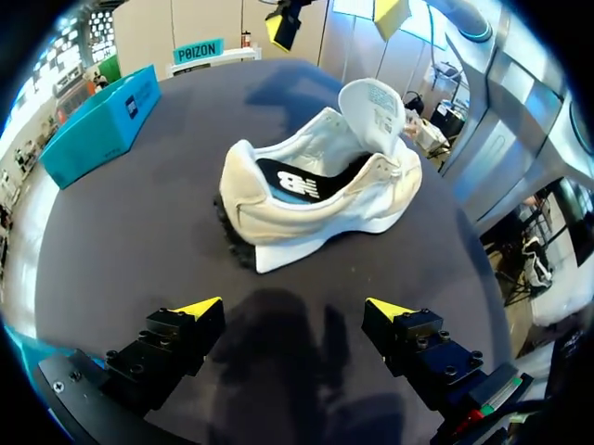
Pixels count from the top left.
Input: Give the depth of the surface at <282, 327> relative to the camera. Give it in millimeters. No need to be exact.
Output: Around 175 mm
Input: Say whether the surface at <254, 310> sits closer to the lens than the surface at <241, 134> does. Return a boolean.
Output: True
Input: depth from camera for the surface at <292, 312>
Give it in millimeters. No need to be exact.
Output: Around 183 mm
Input: What's the camera's distance to the surface at <374, 365> in millimeters? No need to be exact.
Output: Around 157 mm
Input: How far does the camera sit from the surface at <193, 120> in millimeters? No need to be exact.
Output: Around 350 mm
Input: Give the 3D distance separating the surface at <136, 309> and the surface at <254, 310>. Give it in millimeters. No need to be exact.
Output: Around 147 mm
Input: Distance of the surface at <136, 309> from the lens in millimeters? No need to be exact.
Output: Around 159 mm
Input: Checking: how far is the surface at <193, 120> from the surface at <374, 365> in millimeters? No need to be exact.
Output: Around 534 mm
